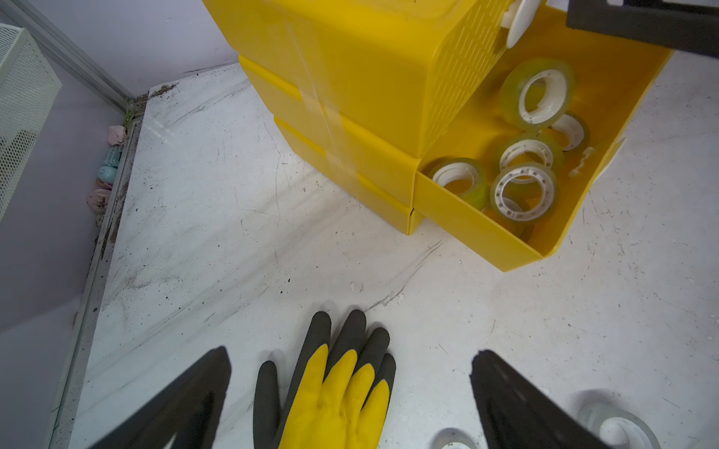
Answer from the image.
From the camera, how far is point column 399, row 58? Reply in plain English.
Along the camera's viewing axis, point column 399, row 58 is 0.109 metres out.

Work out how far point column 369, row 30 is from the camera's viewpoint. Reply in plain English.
Relative to the camera, point column 369, row 30 sits at a depth of 0.111 metres.

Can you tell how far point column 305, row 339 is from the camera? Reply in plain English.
From the lens, point column 305, row 339 is about 0.258 metres away.

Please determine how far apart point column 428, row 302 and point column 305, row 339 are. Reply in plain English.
Straight-line distance, point column 428, row 302 to point column 305, row 339: 0.135 metres.

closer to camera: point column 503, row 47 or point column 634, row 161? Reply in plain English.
For point column 503, row 47 versus point column 634, row 161, closer to the camera is point column 503, row 47.

